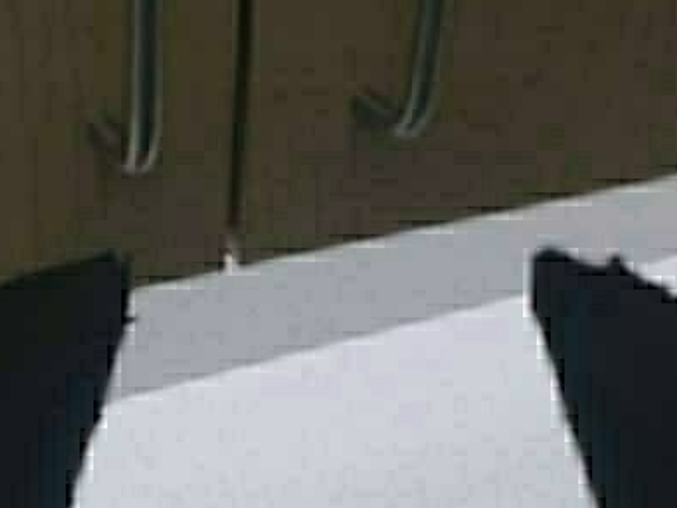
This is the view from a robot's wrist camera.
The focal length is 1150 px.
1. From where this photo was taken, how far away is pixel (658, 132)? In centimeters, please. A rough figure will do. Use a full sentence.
In this image, the depth of pixel (658, 132) is roughly 37 cm.
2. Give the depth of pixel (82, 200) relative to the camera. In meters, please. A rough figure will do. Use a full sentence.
Pixel (82, 200) is at a depth of 0.28 m.
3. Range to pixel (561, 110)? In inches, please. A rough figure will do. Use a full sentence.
Measured from the camera, pixel (561, 110) is 14 in away.
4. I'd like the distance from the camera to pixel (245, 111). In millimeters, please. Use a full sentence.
Pixel (245, 111) has a depth from the camera of 291 mm.
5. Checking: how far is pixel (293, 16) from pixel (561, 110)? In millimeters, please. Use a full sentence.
The vector from pixel (293, 16) to pixel (561, 110) has a length of 99 mm.
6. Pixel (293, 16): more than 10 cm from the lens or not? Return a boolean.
true
